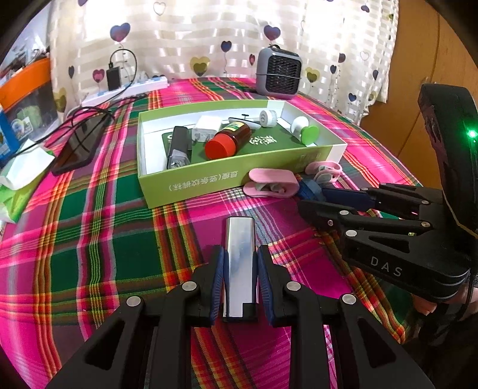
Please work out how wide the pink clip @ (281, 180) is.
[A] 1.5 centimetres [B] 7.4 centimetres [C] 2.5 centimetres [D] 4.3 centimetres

[C] 2.5 centimetres

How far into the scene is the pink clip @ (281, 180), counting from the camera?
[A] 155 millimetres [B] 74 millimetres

[A] 155 millimetres

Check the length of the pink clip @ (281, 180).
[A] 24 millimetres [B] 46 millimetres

[B] 46 millimetres

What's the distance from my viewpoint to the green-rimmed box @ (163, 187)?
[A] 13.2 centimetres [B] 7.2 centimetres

[A] 13.2 centimetres

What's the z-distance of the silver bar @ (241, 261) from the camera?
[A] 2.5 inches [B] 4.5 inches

[B] 4.5 inches

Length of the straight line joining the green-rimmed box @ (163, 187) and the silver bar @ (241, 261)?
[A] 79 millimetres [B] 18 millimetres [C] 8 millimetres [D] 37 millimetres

[A] 79 millimetres

